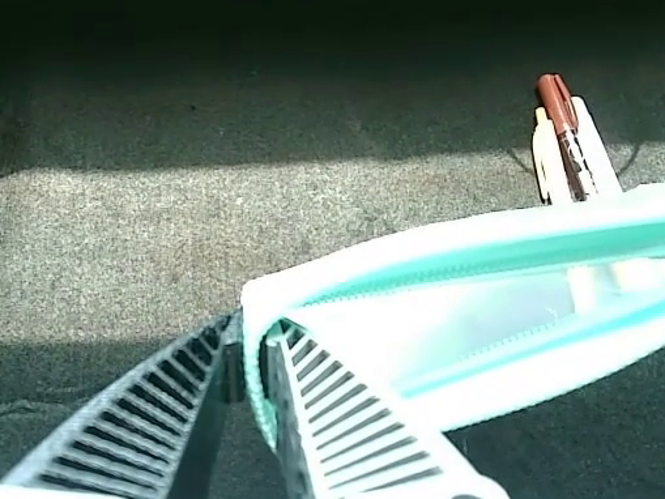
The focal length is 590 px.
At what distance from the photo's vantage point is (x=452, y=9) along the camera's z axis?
35.0 cm

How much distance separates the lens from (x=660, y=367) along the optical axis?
299 mm

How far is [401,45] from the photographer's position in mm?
342

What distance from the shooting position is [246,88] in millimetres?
334

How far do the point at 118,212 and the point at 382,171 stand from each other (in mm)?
144

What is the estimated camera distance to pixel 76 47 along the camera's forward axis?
341mm

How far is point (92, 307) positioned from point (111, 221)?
0.047 m

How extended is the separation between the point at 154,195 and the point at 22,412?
0.127 meters

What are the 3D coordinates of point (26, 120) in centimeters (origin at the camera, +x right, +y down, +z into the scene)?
(-17.3, -7.3, 32.7)

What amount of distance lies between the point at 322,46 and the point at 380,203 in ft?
0.331

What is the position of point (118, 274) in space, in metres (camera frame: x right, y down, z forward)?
(-0.112, 0.013, 0.303)

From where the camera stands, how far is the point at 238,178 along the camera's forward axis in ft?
1.046

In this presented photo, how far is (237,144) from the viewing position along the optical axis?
324 millimetres

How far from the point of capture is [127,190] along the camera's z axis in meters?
0.317

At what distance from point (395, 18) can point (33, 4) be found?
0.218 metres

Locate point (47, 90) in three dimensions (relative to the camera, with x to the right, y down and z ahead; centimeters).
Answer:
(-16.4, -9.2, 33.3)

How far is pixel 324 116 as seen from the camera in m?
0.329

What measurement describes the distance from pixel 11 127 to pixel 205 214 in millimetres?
125
